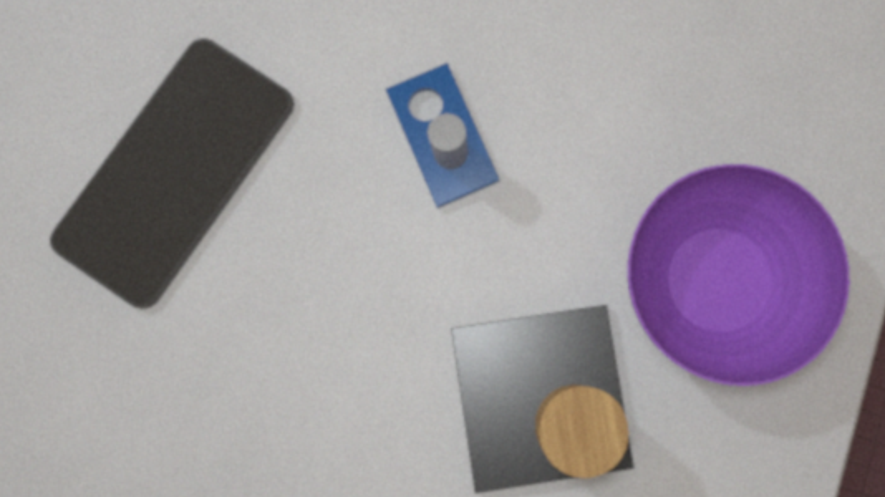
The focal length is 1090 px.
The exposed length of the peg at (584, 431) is 6.0cm.
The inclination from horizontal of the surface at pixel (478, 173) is 0 degrees.
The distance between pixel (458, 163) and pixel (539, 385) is 13.1cm.
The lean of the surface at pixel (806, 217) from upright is 23 degrees.
